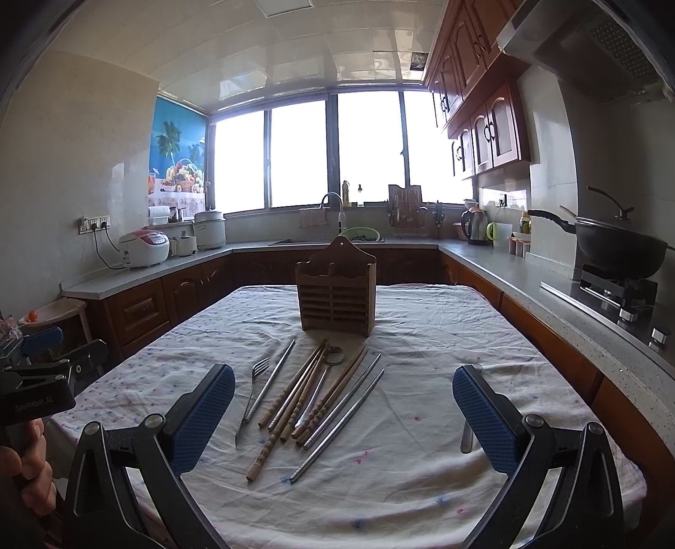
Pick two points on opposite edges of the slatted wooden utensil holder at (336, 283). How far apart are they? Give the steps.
Physical span ≈ 19.2 cm
Edges: (334, 330), (337, 236)
Span in pixels = sqrt((337 - 334)^2 + (330 - 236)^2) = 94 px
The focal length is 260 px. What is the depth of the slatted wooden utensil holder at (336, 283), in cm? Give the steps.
Depth = focal length * physical span / span in pixels = 260 * 19.2 / 94 = 53.1 cm
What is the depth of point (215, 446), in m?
0.224
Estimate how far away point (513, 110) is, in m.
0.770
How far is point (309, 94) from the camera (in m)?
2.014
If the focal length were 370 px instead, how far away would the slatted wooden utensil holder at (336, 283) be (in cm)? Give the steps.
Depth = focal length * physical span / span in pixels = 370 * 19.2 / 94 = 75.6 cm
